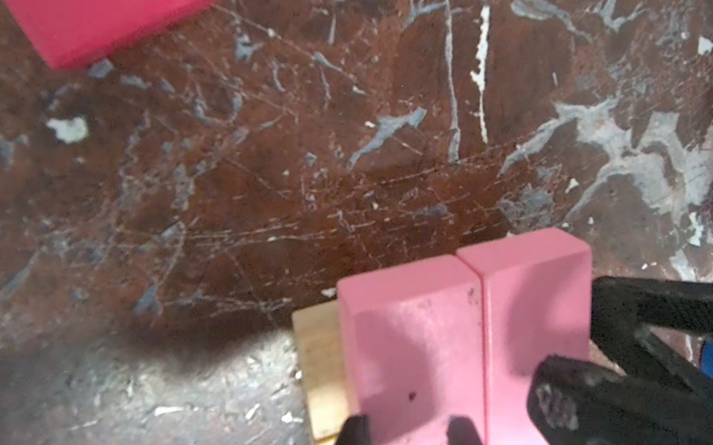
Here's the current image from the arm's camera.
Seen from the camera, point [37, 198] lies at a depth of 10.4cm.
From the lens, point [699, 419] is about 7.6cm away.
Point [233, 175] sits 11.2cm from the camera.
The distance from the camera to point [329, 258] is 12.3cm.
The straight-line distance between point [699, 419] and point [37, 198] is 12.7cm.
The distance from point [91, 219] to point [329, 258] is 5.1cm.
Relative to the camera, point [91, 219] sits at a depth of 10.8cm.
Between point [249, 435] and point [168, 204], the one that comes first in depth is point [168, 204].
